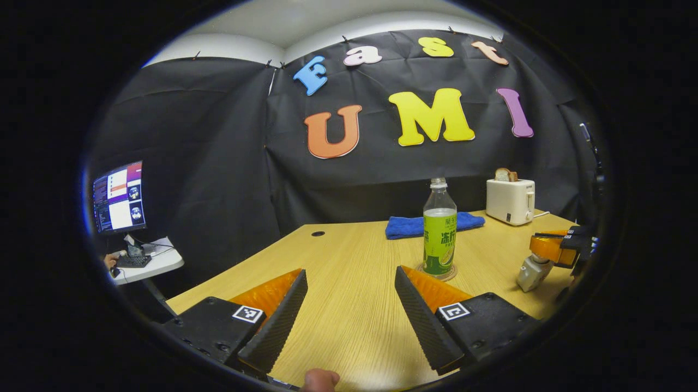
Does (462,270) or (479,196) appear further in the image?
(479,196)

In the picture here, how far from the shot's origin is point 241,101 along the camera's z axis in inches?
28.37

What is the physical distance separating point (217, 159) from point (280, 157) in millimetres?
328

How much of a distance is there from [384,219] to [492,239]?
43.1cm

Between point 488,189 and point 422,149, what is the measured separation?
306mm

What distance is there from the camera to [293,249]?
48.2 cm

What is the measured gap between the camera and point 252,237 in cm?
74.2

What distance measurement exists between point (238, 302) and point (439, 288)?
0.430 feet

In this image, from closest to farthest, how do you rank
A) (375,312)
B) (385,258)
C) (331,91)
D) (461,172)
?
(375,312) < (385,258) < (461,172) < (331,91)

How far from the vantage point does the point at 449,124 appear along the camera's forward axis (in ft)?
1.791

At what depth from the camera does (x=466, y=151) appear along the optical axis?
0.544 meters

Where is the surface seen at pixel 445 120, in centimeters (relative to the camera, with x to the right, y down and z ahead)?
(38.3, -36.0, 54.7)

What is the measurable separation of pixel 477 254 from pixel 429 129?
528 mm

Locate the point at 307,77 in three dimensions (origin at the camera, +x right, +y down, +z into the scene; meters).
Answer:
(-0.242, -0.816, 0.763)

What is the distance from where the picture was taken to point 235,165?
2.350 feet

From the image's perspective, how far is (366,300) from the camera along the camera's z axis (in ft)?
0.771

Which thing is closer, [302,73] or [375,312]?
[375,312]

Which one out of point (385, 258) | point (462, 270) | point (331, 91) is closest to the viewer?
point (462, 270)

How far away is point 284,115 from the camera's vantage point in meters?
0.792

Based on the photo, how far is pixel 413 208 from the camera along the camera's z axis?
64.1cm

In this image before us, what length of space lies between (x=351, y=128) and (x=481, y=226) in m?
0.654

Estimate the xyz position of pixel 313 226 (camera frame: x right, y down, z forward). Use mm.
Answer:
(-150, 128, 723)

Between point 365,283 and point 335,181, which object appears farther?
point 335,181
